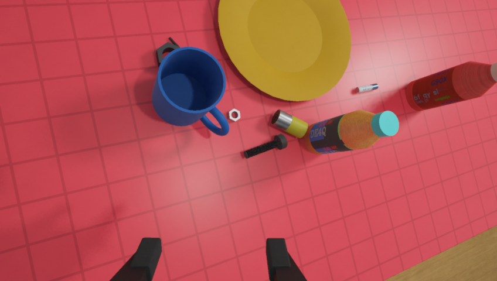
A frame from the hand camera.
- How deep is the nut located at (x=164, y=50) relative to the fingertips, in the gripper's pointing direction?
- 0.317 m along the approach axis.
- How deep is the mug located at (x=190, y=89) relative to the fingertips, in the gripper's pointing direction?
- 0.314 m along the approach axis.
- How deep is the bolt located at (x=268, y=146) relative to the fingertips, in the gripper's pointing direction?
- 0.301 m along the approach axis.
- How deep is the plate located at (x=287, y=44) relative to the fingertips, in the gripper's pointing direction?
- 0.399 m along the approach axis.
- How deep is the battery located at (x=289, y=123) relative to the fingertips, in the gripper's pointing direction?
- 0.318 m along the approach axis.
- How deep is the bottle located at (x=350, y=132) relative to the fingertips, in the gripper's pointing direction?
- 0.251 m along the approach axis.
